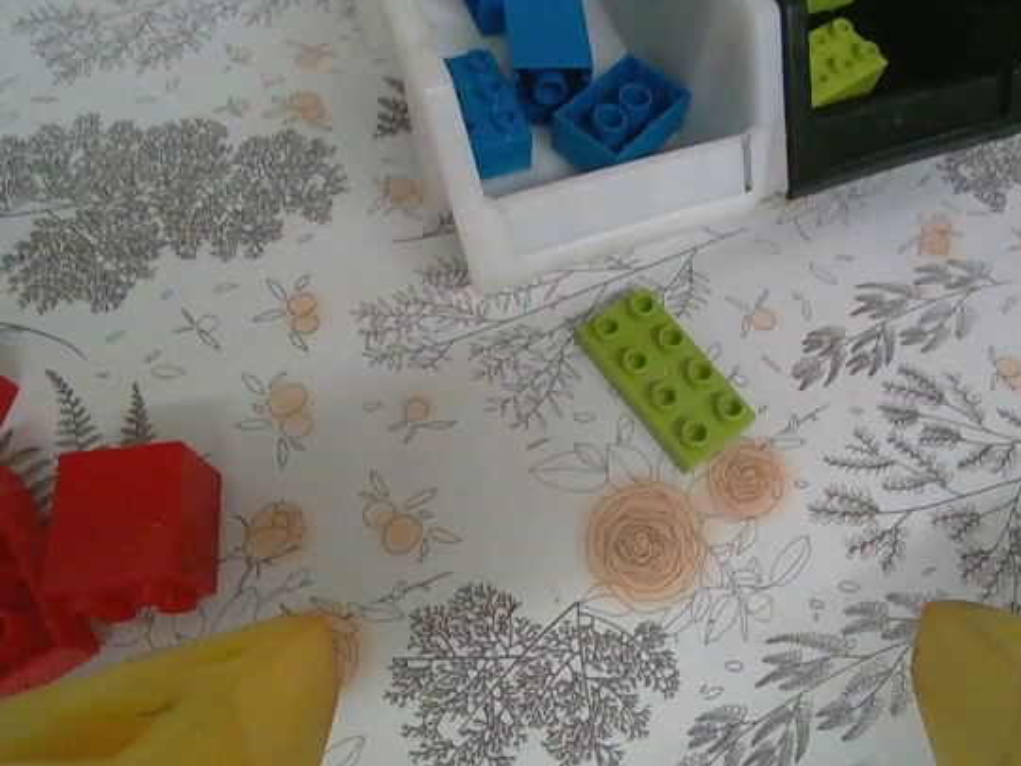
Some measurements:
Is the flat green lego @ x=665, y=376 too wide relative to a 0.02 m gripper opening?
yes
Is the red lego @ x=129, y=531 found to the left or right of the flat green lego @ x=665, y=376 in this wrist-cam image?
left
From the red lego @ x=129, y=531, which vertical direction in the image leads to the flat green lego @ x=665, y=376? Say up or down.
up
